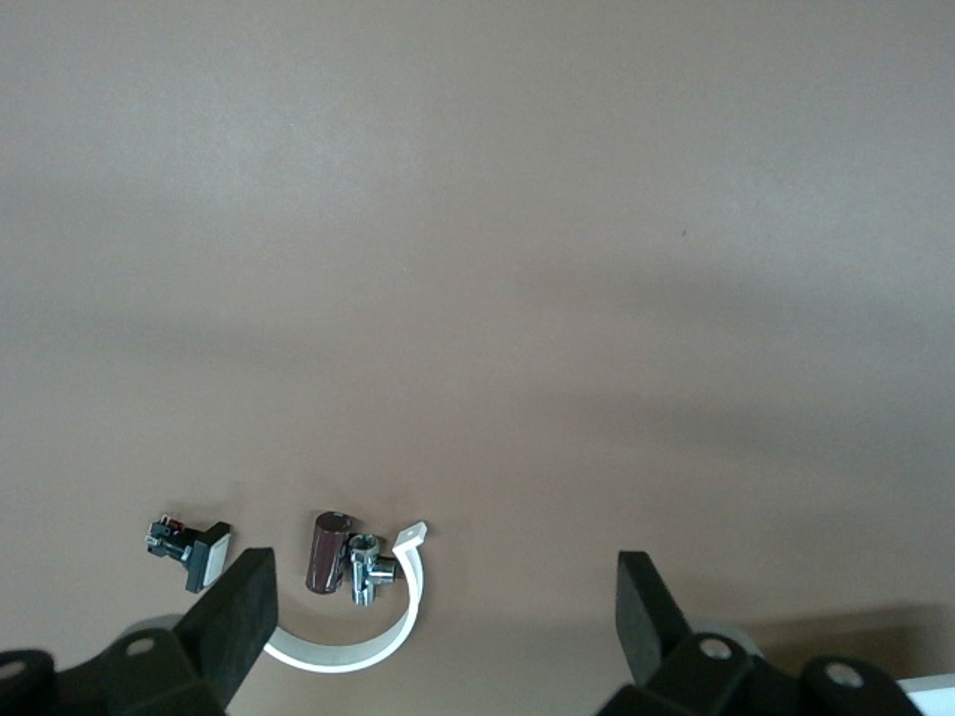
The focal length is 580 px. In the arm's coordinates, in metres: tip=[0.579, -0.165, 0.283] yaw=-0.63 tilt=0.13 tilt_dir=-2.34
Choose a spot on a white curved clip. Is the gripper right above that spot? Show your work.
White curved clip: pixel (303, 655)
Going straight down, the gripper lands at: (475, 362)
Offset right in the image ≈ -0.158 m
Offset up in the image ≈ -0.261 m
Image right, in the arm's axes = (cos(yaw), sin(yaw)) = (cos(-0.63), sin(-0.63)) = (0.808, -0.589)
Image up, in the arm's axes = (-sin(yaw), cos(yaw)) = (0.589, 0.808)
Move = offset right * image right + offset up * image up = -0.158 * (0.808, -0.589) + (-0.261) * (0.589, 0.808) = (-0.281, -0.118) m
New position = tip + move = (0.579, -0.165) + (-0.281, -0.118) = (0.298, -0.283) m
Length of the move = sqrt((-0.281)^2 + (-0.118)^2) = 0.305 m
Lined up (within 0.02 m)? 0.305 >= 0.02, so no
